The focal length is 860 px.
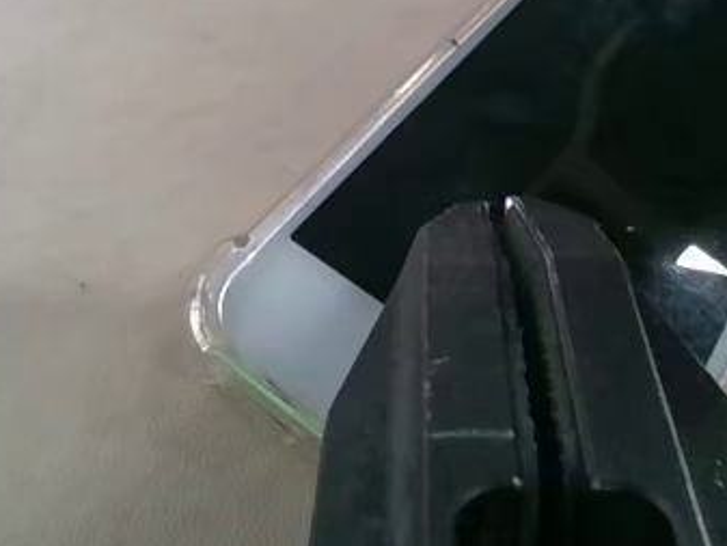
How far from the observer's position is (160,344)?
10.1 cm

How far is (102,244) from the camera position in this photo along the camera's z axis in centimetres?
10.7

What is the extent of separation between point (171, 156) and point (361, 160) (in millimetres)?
33

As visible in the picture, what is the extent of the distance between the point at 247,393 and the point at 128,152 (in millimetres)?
37

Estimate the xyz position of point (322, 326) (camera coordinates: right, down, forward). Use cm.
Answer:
(-0.5, 0.6, 10.3)

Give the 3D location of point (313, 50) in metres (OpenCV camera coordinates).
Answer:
(-0.007, -0.033, 0.123)

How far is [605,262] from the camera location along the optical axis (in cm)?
6.9

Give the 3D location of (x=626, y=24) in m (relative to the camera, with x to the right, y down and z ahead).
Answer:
(0.043, -0.041, 0.135)

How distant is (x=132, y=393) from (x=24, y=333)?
15 millimetres

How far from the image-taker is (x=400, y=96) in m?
0.127

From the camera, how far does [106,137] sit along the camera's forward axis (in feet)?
0.374

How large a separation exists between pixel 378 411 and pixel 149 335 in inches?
2.02

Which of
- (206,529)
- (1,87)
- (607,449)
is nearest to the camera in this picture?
(607,449)

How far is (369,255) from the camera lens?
122 mm

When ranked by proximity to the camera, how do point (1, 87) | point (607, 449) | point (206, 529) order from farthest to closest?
point (1, 87)
point (206, 529)
point (607, 449)

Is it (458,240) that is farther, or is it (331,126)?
(331,126)

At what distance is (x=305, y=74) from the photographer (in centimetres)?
12.1

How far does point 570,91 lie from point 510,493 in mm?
101

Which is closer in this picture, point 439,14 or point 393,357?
point 393,357

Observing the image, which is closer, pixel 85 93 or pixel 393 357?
pixel 393 357

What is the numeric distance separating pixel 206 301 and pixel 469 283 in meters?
0.044

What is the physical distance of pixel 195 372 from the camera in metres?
0.100

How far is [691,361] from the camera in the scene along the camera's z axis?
0.061 meters
